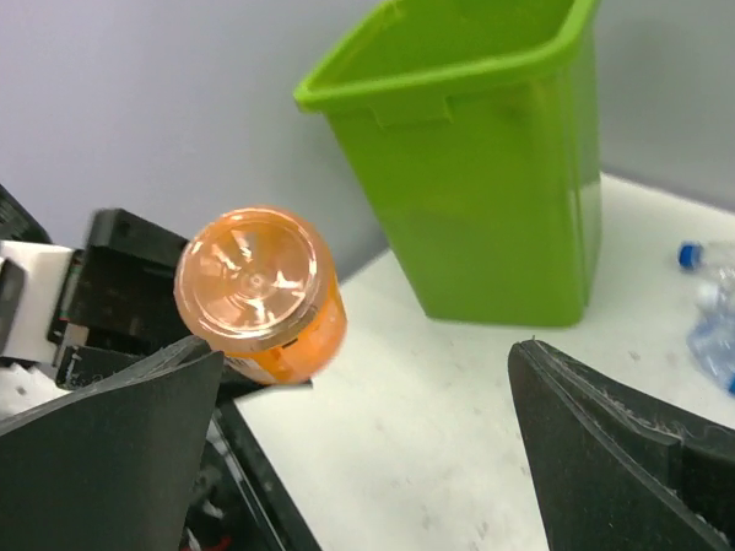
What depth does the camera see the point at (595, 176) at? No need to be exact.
685 mm
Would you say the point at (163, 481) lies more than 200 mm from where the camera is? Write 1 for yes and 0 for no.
0
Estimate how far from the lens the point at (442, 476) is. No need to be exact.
603 mm
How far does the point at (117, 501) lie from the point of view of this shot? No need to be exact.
91 mm
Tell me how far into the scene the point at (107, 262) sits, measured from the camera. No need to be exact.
268 mm
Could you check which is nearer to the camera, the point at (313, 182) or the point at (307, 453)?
The point at (307, 453)
